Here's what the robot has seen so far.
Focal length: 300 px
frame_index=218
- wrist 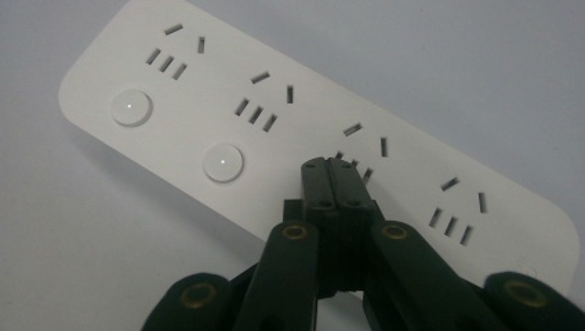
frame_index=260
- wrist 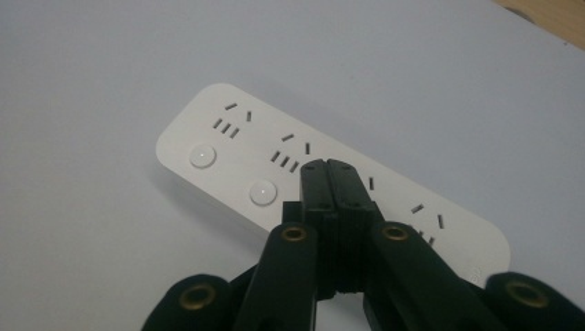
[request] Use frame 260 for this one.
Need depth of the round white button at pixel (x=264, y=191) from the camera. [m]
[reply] 0.163 m
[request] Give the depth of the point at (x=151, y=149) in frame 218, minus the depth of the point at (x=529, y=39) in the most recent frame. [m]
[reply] -0.148 m
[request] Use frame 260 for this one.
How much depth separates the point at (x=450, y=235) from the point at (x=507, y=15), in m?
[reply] 0.113 m
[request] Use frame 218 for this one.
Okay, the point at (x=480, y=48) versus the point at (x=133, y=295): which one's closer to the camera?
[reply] The point at (x=133, y=295)
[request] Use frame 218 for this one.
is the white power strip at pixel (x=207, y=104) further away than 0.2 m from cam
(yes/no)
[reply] No
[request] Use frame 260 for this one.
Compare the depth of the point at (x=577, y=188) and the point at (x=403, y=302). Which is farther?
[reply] The point at (x=577, y=188)
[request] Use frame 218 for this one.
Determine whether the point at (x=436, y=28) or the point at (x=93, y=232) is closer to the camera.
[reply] The point at (x=93, y=232)
